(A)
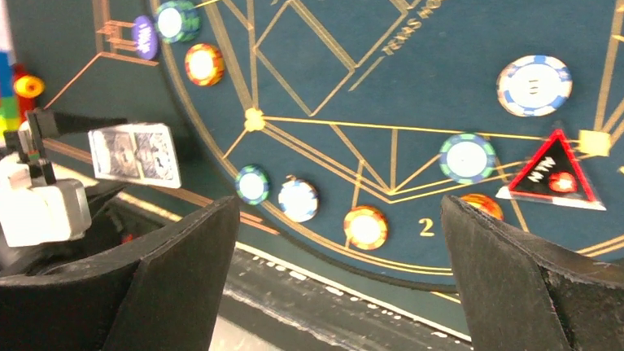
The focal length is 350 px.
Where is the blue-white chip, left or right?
Right

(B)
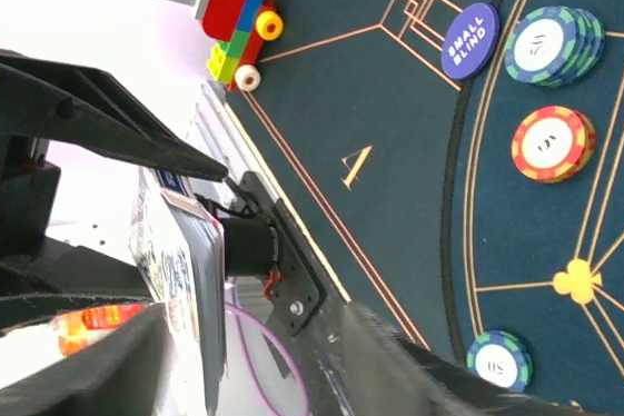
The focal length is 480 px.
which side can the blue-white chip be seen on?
Right

